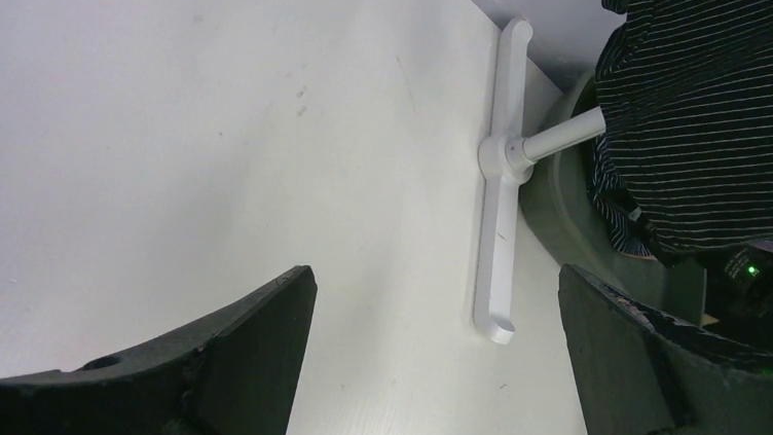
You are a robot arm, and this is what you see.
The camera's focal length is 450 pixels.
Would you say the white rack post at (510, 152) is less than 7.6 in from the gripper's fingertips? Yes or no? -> no
